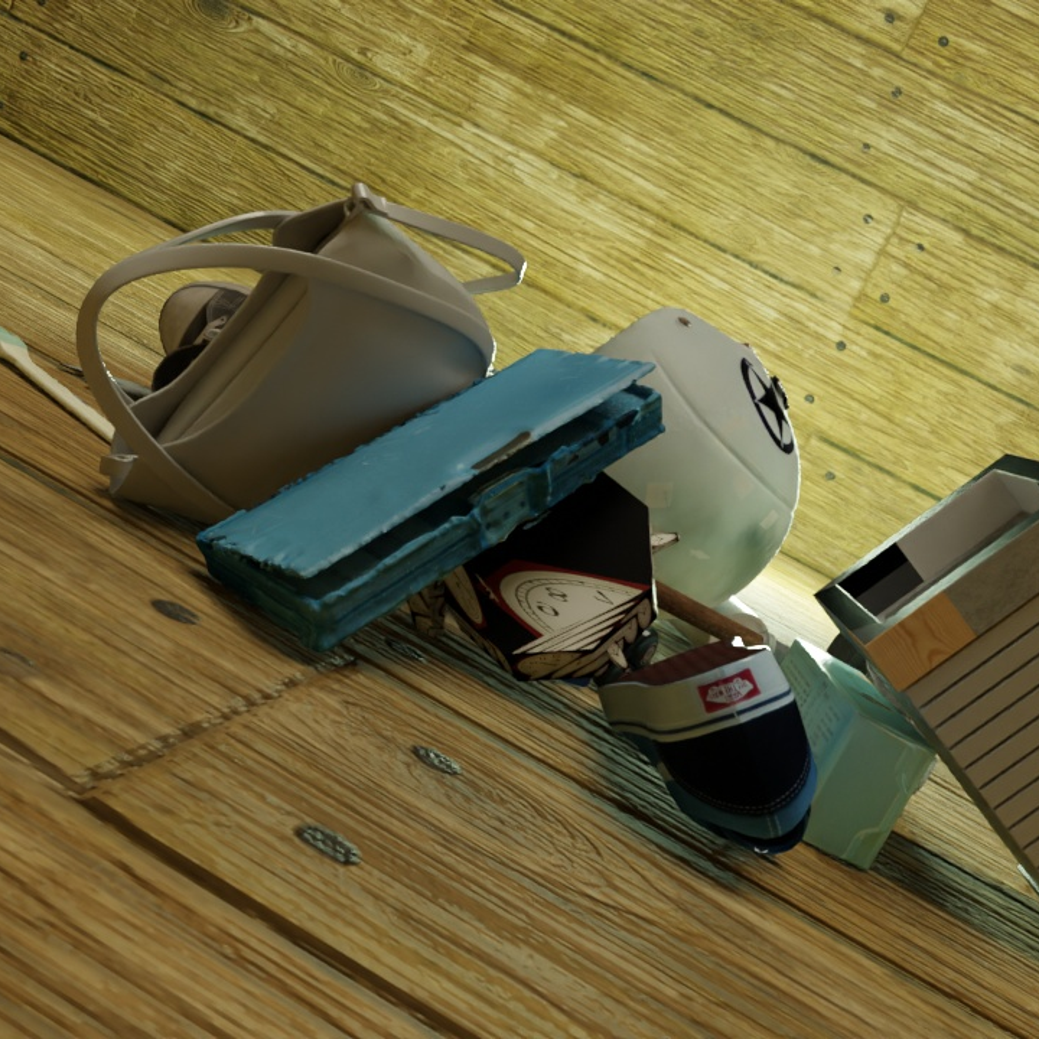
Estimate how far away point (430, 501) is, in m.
0.608
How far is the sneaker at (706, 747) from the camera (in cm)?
65.6
